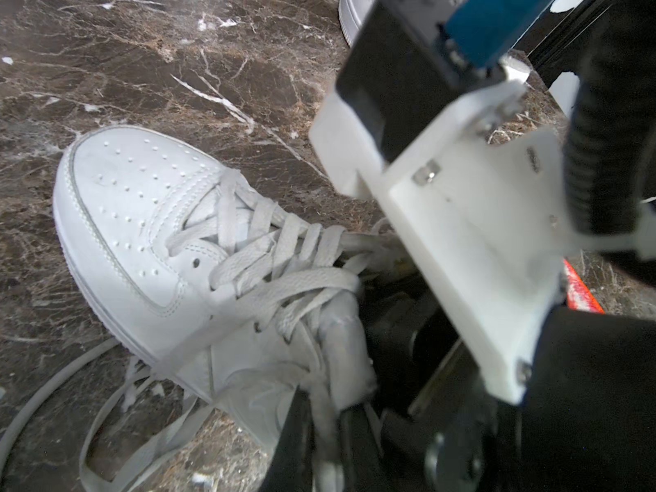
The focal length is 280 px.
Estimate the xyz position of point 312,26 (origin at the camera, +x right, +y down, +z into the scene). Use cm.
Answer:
(-1.9, -25.1, 33.1)

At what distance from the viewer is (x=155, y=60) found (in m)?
0.231

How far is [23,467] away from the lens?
0.126m

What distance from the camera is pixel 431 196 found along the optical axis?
0.249 ft

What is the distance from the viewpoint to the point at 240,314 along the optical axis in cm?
11.1

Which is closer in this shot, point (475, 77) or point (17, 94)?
point (475, 77)

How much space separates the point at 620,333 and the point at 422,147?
0.061 metres

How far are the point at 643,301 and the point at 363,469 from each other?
506 mm

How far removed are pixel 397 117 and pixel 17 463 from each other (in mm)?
210

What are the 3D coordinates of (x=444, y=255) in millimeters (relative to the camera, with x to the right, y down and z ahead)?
(29, 2, 71)

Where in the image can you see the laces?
(274,256)

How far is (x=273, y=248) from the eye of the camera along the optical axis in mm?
123

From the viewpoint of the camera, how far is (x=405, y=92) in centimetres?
6.5

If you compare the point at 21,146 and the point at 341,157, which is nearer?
the point at 341,157

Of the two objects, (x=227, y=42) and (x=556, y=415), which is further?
(x=227, y=42)

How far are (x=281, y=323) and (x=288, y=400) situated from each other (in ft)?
0.080

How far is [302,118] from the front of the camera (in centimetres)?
27.0

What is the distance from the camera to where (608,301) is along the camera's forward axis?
1.126 ft

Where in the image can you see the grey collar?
[342, 341]
